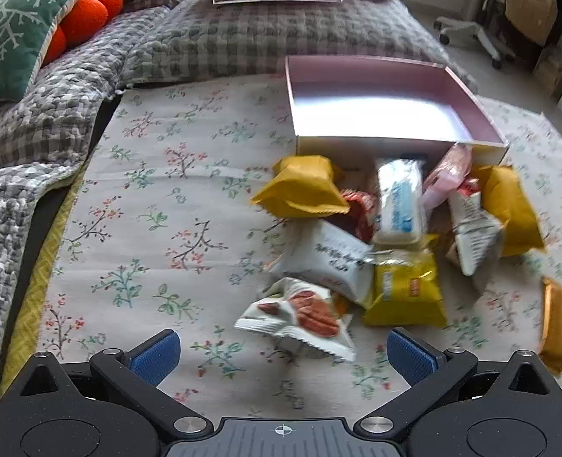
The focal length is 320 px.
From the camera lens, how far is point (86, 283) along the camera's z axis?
0.981ft

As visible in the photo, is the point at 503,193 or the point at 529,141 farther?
the point at 529,141

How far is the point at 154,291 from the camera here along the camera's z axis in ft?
0.98

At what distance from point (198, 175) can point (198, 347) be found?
20.8 cm

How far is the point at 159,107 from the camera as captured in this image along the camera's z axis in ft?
1.52

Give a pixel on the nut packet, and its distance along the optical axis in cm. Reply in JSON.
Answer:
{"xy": [299, 317], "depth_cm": 22.8}

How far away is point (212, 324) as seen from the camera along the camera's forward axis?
27.3 centimetres

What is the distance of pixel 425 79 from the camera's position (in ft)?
1.37

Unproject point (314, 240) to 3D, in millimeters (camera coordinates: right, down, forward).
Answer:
(29, 11, 275)

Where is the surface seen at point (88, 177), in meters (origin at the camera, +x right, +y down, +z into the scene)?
(-0.269, -0.077, 0.385)

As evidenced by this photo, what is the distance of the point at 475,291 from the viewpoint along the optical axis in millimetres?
246

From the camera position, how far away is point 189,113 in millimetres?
446

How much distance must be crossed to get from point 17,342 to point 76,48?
593 millimetres

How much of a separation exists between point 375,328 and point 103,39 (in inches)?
28.52

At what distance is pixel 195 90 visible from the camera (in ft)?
1.56

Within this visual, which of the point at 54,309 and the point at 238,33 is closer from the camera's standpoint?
the point at 54,309

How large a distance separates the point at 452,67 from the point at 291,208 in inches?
15.84
